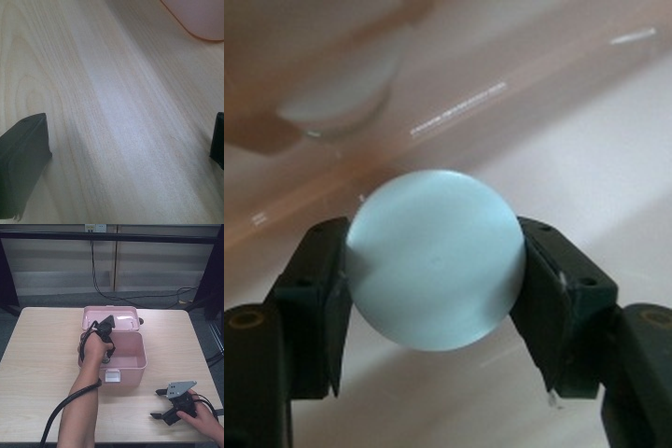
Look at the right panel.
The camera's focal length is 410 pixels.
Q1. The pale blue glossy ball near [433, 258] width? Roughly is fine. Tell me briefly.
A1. Approximately 4 cm.

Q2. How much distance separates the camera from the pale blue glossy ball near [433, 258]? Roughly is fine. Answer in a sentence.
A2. The depth is 9 cm.

